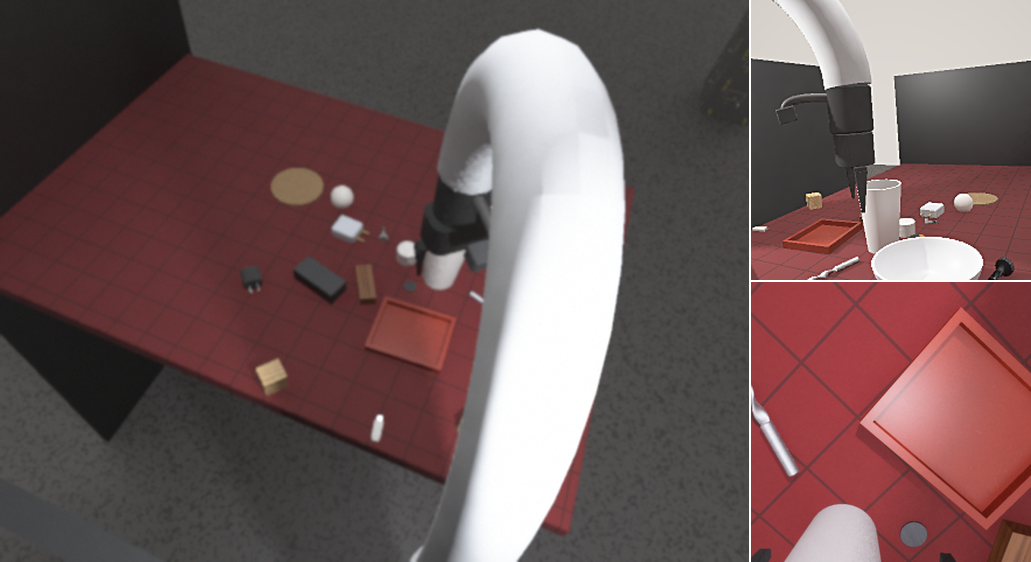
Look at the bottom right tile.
How much distance separates the camera from the coin at [914, 534]? [m] Answer in a sentence.
The estimated depth of the coin at [914, 534] from the camera is 0.239 metres.
How much distance separates the camera from the tray at [971, 420]? [m] Answer in a sentence.
The estimated depth of the tray at [971, 420] from the camera is 0.222 metres.
How much distance separates the camera from the surface at [772, 446]? [m] Answer in a sentence.
The estimated depth of the surface at [772, 446] from the camera is 0.217 metres.
How much distance separates the camera from the surface at [914, 406]? [m] Answer in a sentence.
The estimated depth of the surface at [914, 406] from the camera is 0.219 metres.
How much distance separates the camera from the surface at [880, 504]? [m] Answer in a sentence.
The estimated depth of the surface at [880, 504] from the camera is 0.236 metres.
How much distance separates the camera from the surface at [760, 476]? [m] Answer in a sentence.
The estimated depth of the surface at [760, 476] from the camera is 0.229 metres.
Where along the depth axis is the surface at [765, 418], counting from the camera? [m] Answer in a sentence.
The surface at [765, 418] sits 0.215 metres from the camera.
